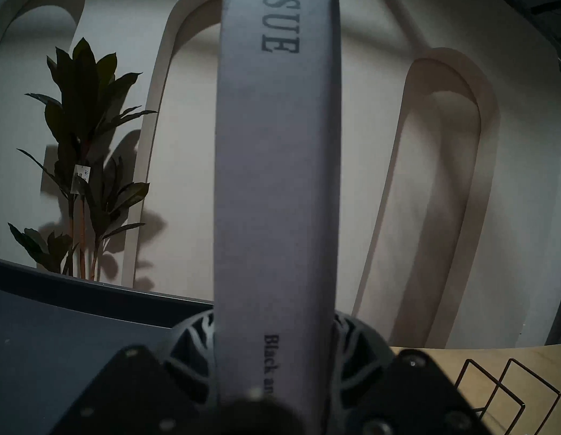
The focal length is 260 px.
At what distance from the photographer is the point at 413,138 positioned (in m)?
1.654

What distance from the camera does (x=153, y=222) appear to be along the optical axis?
1455mm

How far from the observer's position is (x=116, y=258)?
1.255 m

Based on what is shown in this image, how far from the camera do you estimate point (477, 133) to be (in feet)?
5.690

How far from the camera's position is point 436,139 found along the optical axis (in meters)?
1.683

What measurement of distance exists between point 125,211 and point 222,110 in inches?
54.10

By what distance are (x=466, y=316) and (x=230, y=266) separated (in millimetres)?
2117

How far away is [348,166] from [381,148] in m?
0.217

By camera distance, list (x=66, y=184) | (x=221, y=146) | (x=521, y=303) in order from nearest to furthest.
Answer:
(x=221, y=146) < (x=66, y=184) < (x=521, y=303)

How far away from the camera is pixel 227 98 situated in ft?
0.256

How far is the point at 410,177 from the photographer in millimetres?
1677

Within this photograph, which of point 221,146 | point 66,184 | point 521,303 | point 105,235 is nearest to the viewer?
point 221,146

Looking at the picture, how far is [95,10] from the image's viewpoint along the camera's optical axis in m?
1.088

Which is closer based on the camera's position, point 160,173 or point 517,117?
point 160,173

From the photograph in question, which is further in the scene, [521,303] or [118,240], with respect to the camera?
[521,303]

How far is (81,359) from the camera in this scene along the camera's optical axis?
265 mm

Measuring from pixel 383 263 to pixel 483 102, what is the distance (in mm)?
1345

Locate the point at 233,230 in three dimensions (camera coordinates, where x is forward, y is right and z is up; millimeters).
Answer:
(79, -14, -4)

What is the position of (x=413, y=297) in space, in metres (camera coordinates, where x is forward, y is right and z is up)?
(1.771, 0.951, -0.559)

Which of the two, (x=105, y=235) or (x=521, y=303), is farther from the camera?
(x=521, y=303)

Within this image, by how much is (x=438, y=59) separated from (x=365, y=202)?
1.148m

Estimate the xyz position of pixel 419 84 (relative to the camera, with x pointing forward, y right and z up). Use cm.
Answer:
(162.5, 91.2, 87.4)

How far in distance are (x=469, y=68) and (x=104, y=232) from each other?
7.854ft
